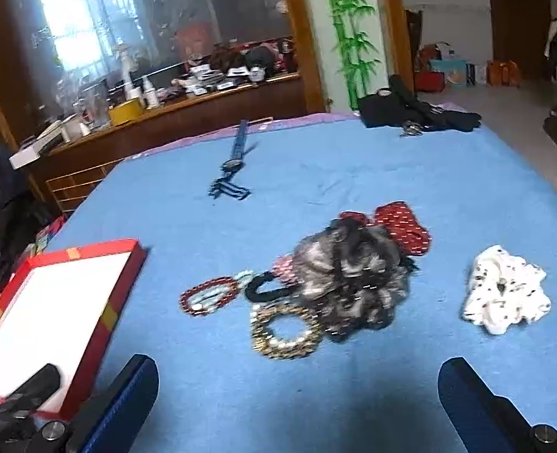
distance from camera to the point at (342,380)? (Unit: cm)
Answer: Roughly 25.3cm
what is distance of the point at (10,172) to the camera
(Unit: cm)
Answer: Roughly 113.4cm
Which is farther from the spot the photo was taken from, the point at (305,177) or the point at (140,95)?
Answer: The point at (140,95)
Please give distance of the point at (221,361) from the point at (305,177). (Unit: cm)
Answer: Roughly 33.8cm
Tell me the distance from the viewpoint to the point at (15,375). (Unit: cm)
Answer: Roughly 31.3cm
